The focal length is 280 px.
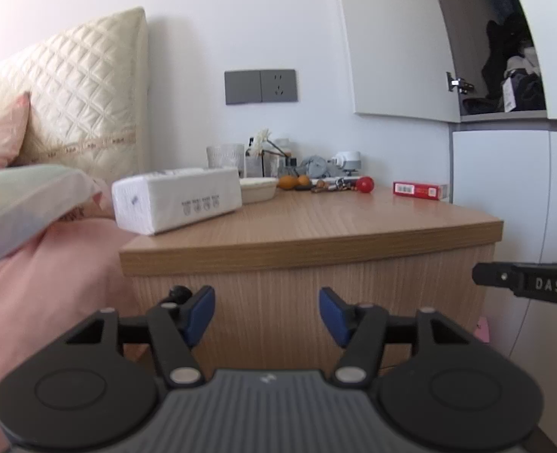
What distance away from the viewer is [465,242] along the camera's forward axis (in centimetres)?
24.4

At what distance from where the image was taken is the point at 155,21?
0.528 meters

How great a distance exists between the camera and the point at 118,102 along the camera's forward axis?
0.466 m

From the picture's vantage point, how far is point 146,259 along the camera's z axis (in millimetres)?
219

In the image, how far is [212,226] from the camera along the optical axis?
0.918 ft

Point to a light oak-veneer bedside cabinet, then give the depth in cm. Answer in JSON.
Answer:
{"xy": [310, 236], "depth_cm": 23.5}

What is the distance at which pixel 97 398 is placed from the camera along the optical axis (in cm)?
4.3

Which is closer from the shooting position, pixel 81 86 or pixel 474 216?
pixel 474 216

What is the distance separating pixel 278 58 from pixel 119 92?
0.379 m

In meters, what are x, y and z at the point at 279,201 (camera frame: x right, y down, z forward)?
(0.001, -0.038, 0.421)

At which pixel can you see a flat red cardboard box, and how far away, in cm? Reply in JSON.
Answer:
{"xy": [418, 190], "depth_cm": 39.5}

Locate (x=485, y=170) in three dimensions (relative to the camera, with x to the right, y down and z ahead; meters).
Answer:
(0.538, -0.143, 0.574)

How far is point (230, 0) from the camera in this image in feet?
1.776

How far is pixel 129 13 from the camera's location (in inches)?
17.43

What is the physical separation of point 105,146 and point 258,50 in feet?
1.379

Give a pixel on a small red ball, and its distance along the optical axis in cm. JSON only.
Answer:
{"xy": [366, 184], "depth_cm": 46.0}

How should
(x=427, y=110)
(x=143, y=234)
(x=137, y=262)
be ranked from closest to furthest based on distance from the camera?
(x=137, y=262) < (x=143, y=234) < (x=427, y=110)

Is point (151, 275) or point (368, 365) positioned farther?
point (151, 275)

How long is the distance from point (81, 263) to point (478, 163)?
86.6 cm

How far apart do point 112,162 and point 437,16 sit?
970 millimetres

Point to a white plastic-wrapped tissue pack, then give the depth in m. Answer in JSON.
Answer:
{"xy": [177, 201], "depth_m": 0.271}
